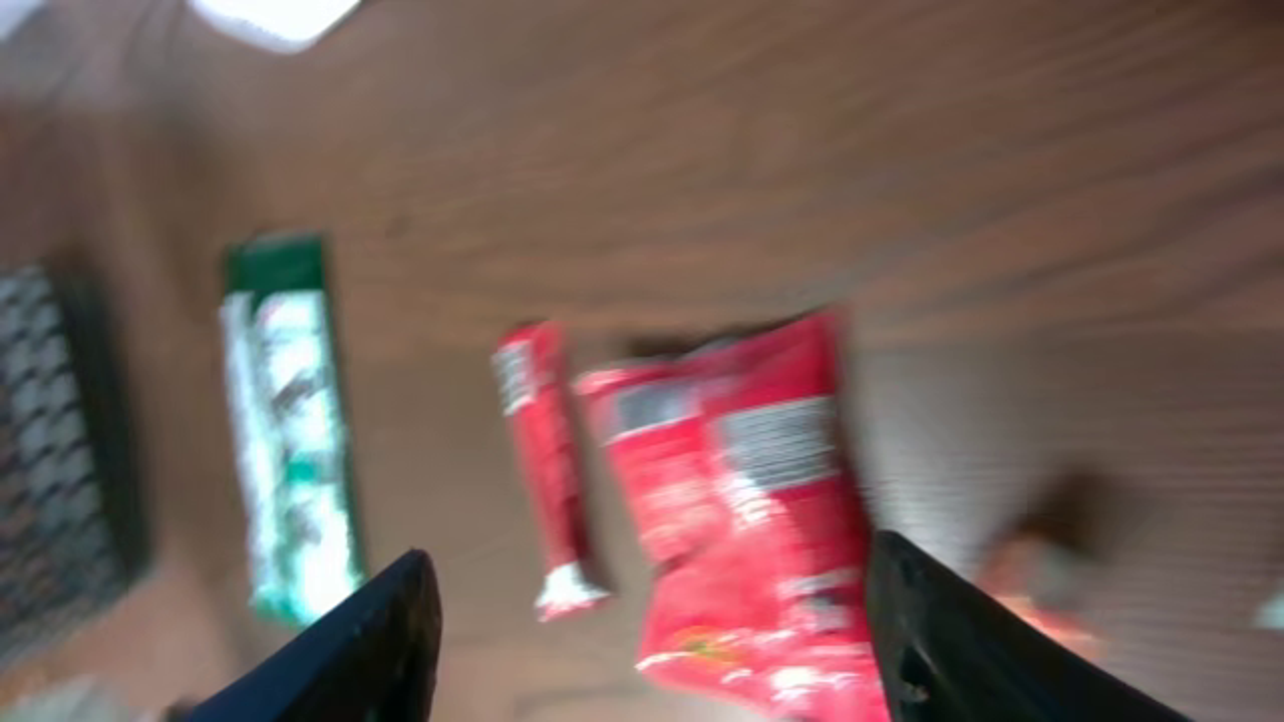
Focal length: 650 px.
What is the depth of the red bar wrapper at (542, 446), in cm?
35.6
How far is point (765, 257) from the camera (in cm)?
26.7
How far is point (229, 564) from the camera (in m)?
0.597
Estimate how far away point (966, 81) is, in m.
0.218
